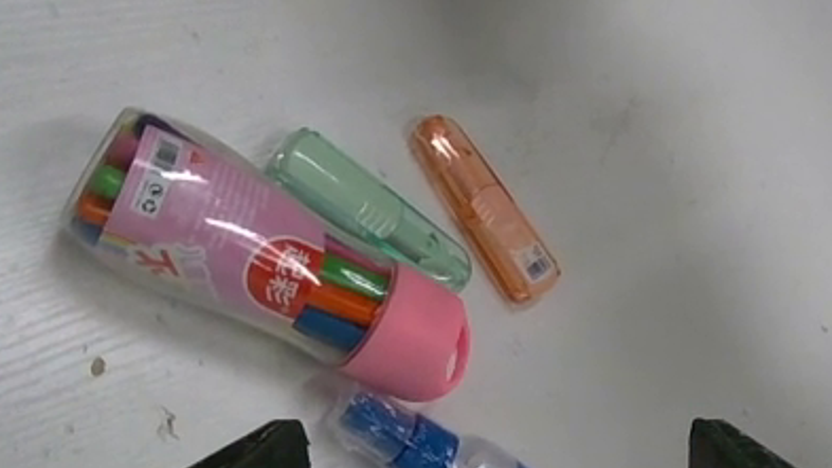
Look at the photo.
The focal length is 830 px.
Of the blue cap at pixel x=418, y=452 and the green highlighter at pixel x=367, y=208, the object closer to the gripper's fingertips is the blue cap.
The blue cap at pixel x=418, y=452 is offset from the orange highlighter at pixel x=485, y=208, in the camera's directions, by 2 cm left, 9 cm down and 6 cm back.
